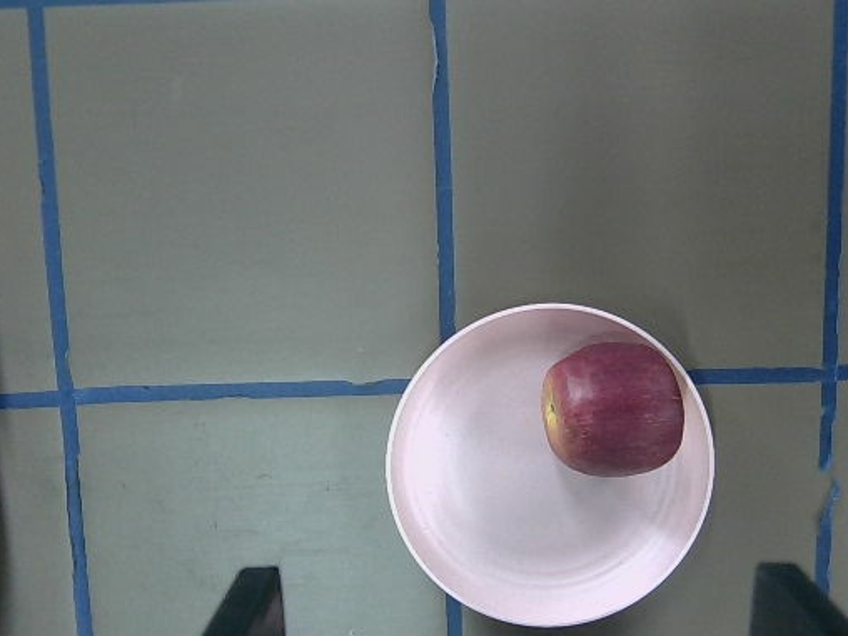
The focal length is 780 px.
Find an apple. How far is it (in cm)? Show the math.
Position in the image: (613, 411)
Endpoints: (543, 409), (683, 409)
Size in the image = 683 - 543 = 140 px
Physical size ≈ 7.7 cm
Depth = focal length · physical size / size in the image = 780 · 7.7 / 140 = 42.9 cm
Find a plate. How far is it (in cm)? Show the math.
Position in the image: (464, 518)
Endpoints: (386, 465), (713, 465)
Size in the image = 713 - 386 = 327 px
Physical size ≈ 19.7 cm
Depth = focal length · physical size / size in the image = 780 · 19.7 / 327 = 47.0 cm
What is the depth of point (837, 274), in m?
0.485
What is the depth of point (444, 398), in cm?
48.3
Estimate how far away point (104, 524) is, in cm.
49.9
